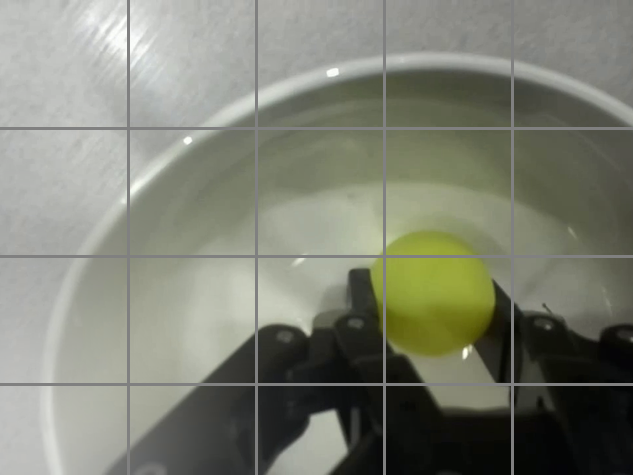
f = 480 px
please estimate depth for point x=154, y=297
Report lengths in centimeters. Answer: 14.2 cm
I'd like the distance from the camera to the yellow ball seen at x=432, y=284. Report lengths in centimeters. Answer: 14.9 cm
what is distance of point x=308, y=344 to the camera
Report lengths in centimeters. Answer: 12.5 cm
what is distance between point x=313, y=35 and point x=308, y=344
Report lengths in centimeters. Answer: 10.4 cm
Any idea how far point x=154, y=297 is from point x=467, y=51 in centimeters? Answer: 13.2 cm
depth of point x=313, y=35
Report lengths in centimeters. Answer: 16.5 cm
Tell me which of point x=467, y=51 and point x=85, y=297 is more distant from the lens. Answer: point x=467, y=51
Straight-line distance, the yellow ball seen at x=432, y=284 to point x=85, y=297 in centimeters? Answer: 9.6 cm
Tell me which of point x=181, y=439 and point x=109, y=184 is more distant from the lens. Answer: point x=109, y=184
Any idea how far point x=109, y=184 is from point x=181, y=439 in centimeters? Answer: 11.6 cm
